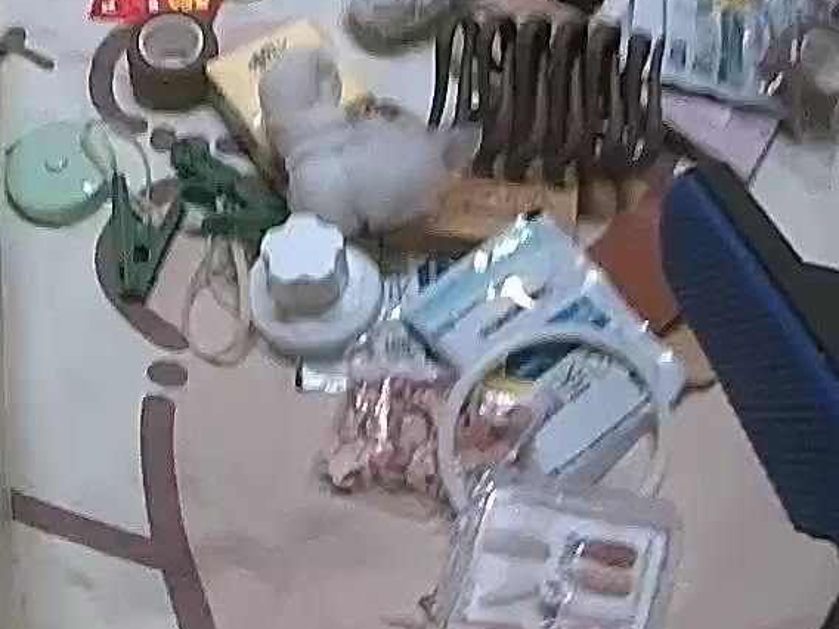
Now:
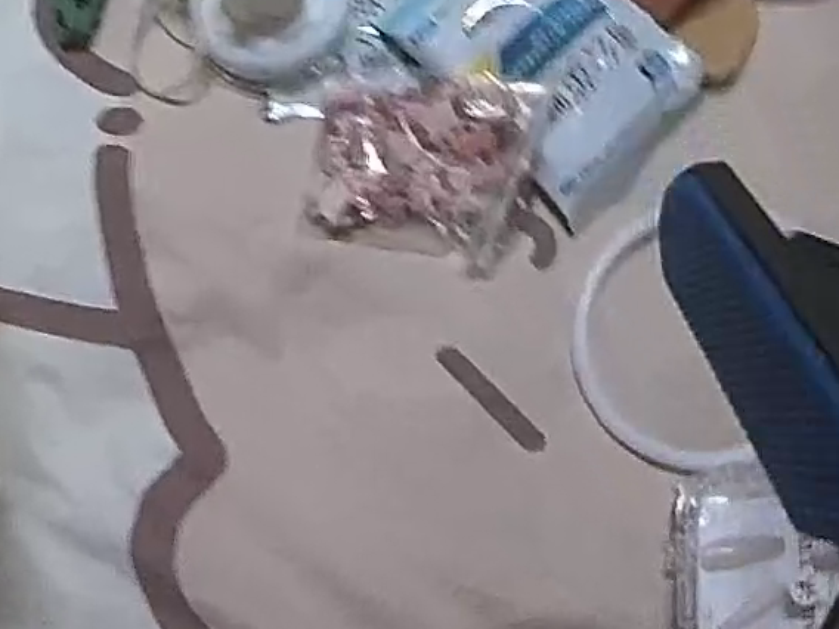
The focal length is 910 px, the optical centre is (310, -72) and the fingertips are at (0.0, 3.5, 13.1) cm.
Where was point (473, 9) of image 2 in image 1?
[491, 312]
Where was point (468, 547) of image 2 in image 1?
out of view
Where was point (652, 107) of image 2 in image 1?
[637, 408]
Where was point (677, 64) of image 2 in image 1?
[665, 367]
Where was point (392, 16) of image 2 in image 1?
[418, 308]
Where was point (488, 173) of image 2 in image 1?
[481, 459]
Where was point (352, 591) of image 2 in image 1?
out of view
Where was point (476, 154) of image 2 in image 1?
[473, 444]
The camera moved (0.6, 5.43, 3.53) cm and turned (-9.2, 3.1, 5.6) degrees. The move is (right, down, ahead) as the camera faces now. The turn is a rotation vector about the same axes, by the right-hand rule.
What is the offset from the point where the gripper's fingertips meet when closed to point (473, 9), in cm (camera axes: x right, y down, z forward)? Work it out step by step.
In image 1: (491, 312)
Lens distortion: too large to triangulate
Depth ≈ 27.9 cm
Right of the camera = (x - centre x) · depth / focal length = (473 - 310) · 27.9 / 910 = 5.0 cm
Down from the camera = (y - centre y) · depth / focal length = (9 - (-72)) · 27.9 / 910 = 2.5 cm
Offset = (right, down, depth) - fingertips = (5.0, 2.5, 27.9) - (0.0, 3.5, 13.1) = (5.0, -1.0, 14.8) cm
Between the fingers? no
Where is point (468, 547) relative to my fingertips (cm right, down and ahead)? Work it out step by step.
In image 1: out of view, so can't triangulate
Depth ≈ 18.8 cm
Right of the camera ≈ 4.0 cm
Down from the camera ≈ 15.6 cm
Offset = (right, down, depth) - fingertips = (4.0, 15.6, 18.8) - (0.0, 3.5, 13.1) = (4.0, 12.1, 5.7) cm
Between the fingers? no
